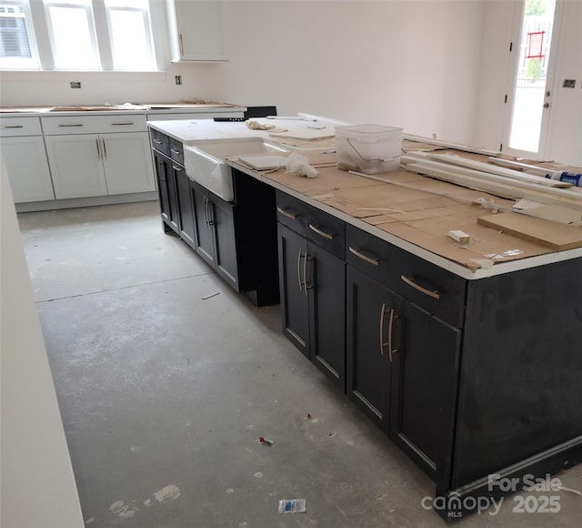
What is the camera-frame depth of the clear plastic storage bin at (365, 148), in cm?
236.3
